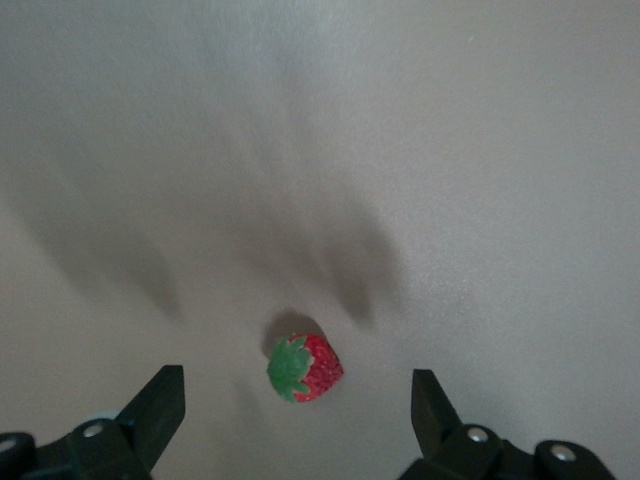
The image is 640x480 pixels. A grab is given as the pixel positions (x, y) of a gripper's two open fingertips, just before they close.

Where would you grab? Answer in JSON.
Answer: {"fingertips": [[245, 394], [362, 327]]}

